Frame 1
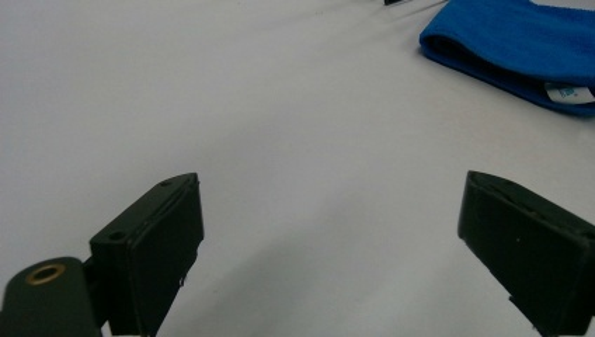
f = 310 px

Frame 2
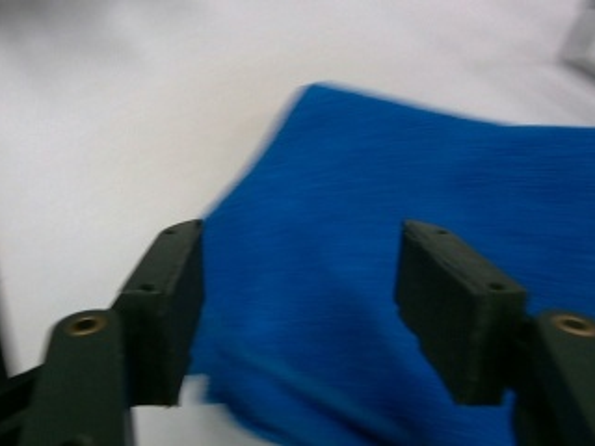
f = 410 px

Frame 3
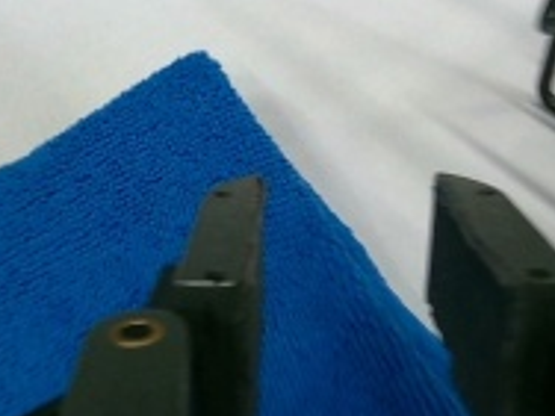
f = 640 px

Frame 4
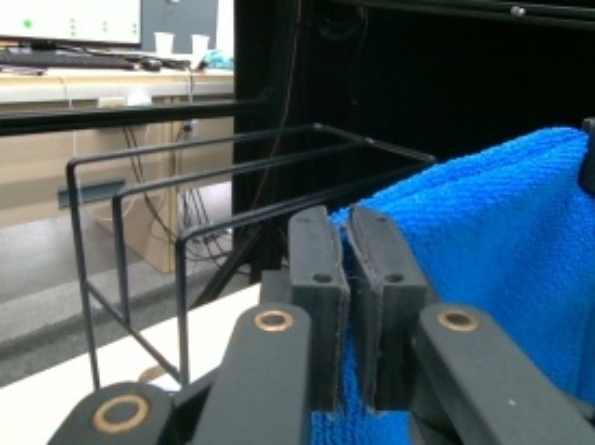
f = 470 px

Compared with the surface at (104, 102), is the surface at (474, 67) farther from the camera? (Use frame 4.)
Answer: No.
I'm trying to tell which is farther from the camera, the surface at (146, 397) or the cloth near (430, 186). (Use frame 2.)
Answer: The cloth near (430, 186).
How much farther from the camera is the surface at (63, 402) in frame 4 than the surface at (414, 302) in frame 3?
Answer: 296 millimetres.
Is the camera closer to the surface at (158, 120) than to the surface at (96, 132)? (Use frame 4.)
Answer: Yes.
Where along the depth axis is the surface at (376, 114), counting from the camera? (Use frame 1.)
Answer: 208 millimetres.
